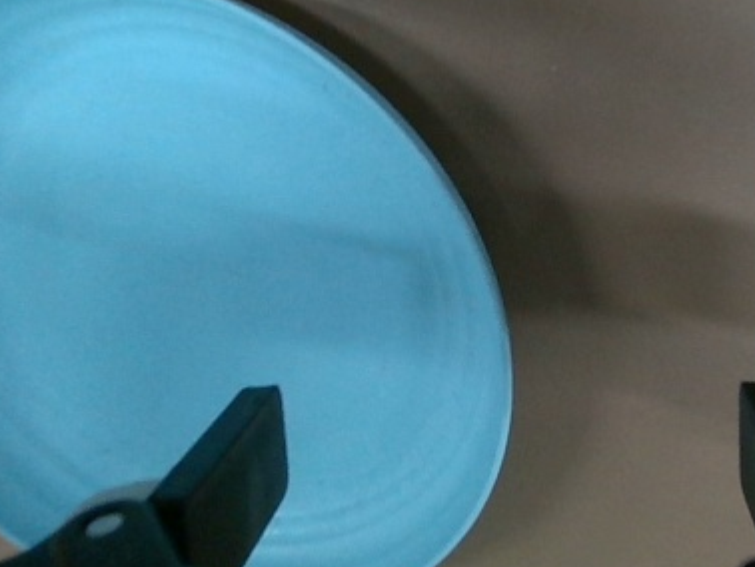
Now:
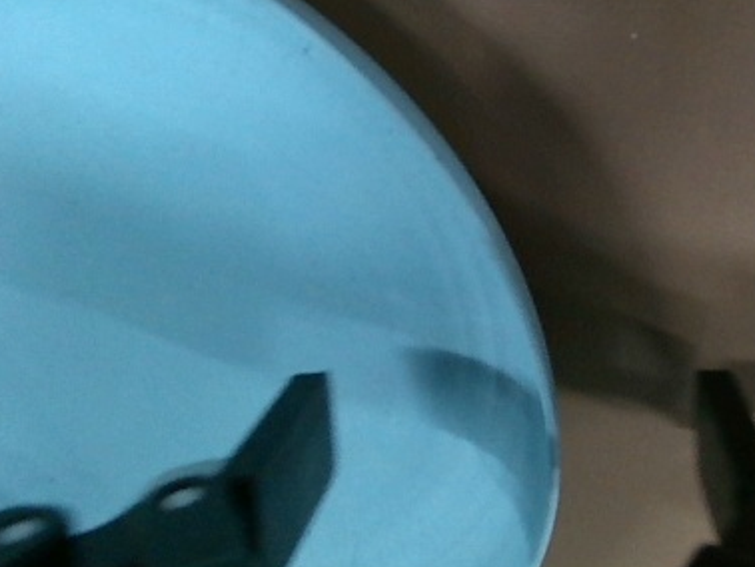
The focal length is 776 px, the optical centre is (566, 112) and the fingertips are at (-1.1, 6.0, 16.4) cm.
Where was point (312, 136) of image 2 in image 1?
[326, 149]
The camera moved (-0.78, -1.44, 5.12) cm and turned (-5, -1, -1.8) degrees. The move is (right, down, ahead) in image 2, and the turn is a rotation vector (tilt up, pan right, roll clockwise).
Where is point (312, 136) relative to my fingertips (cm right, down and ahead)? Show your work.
Match in image 1: (326, 149)
Lens distortion: small
Corrected for the turn = (326, 149) rotated by (5, 1, 1.8) degrees = (341, 74)
Shift in y = 74 − 136 = -62 px
Pixels from centre = 74 − 112 = -38 px
Depth = (focal length × move down − pixels from centre × move ahead) / shift = (776 × (-1.44) − (-38) × 5.12) / (-62) = (-1117.44 − (-194.56)) / (-62) = -922.88 / (-62) = 14.9 cm
Right of the camera = (x − centre x) × depth / focal length = (312 − 566) × 14.9 / 776 = -4.9 cm
Down from the camera = (y − centre y) × depth / focal length = (136 − 112) × 14.9 / 776 = 0.5 cm
Offset = (right, down, depth) − fingertips = (-4.9, 0.5, 14.9) − (-1.1, 6.0, 16.4) = (-3.8, -5.5, -1.5) cm
Between the fingers? no
